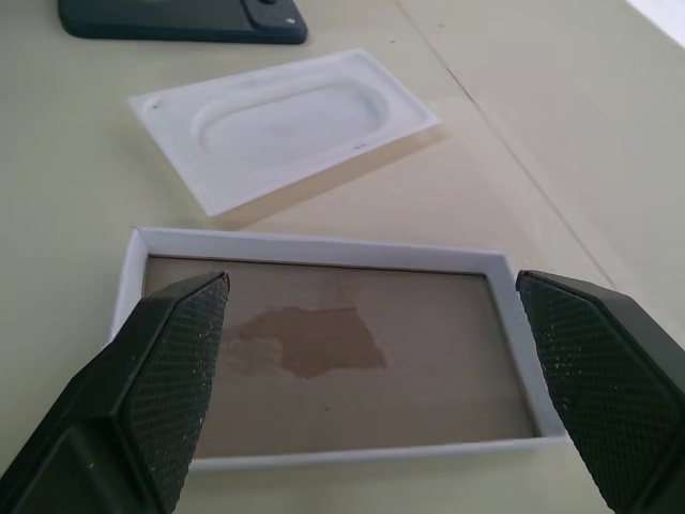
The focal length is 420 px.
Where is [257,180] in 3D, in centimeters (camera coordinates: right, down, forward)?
(-4.5, -4.3, 23.9)

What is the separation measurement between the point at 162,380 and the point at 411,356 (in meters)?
0.148

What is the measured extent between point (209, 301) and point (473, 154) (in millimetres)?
256

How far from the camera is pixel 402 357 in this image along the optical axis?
0.195 metres

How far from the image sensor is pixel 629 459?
0.064 metres

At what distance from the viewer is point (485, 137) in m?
0.313

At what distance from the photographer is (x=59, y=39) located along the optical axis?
0.276m

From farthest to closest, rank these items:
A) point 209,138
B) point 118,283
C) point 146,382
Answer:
point 209,138 > point 118,283 > point 146,382

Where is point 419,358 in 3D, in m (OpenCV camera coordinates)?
(0.038, 0.047, 0.197)

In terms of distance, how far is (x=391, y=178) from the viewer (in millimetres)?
265

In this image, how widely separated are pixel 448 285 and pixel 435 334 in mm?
31

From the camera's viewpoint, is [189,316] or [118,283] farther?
[118,283]

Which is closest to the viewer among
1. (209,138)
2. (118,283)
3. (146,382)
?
(146,382)

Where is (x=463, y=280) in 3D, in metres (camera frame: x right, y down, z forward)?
(0.069, 0.013, 0.228)

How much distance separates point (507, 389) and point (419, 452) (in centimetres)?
5.8

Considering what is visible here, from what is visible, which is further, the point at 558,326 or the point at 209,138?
the point at 209,138

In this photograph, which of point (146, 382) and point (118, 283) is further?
point (118, 283)

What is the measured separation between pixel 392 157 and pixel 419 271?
8.8cm

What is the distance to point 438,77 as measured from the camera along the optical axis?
1.137 ft

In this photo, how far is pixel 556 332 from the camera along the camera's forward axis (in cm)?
8.4

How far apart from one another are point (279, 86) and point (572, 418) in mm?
275

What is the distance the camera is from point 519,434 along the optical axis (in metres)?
0.181

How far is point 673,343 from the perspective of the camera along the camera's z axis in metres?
0.064
